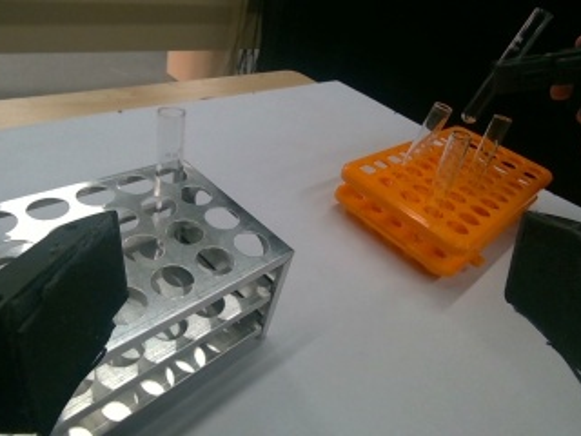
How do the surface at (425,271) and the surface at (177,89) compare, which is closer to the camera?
The surface at (425,271).
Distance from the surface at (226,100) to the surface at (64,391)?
49.1 centimetres.
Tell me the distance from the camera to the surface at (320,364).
24.2 centimetres.
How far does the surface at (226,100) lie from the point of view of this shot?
52.0 centimetres.
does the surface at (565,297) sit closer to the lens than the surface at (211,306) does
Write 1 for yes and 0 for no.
1
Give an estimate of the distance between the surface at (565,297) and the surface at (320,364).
18.2 centimetres.
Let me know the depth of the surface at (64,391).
6.8 centimetres.
